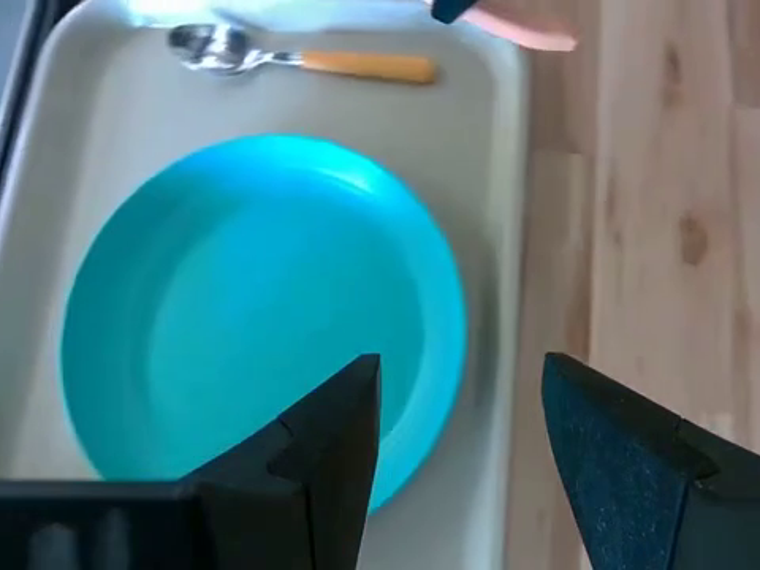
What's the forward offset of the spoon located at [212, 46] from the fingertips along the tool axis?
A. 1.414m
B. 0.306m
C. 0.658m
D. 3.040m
B.
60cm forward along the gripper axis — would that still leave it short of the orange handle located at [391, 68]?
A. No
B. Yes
A.
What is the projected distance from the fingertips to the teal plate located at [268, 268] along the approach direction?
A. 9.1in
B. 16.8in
A.
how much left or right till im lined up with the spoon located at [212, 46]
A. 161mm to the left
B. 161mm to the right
A.
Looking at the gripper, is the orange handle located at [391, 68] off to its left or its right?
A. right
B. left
B.
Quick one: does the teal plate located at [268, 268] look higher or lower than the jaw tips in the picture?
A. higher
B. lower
A.
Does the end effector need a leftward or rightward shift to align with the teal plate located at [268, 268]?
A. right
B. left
B.
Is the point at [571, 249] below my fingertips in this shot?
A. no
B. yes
A.
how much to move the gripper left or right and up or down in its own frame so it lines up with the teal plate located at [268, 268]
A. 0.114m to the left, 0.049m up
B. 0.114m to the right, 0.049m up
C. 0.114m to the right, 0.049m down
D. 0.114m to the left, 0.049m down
D.
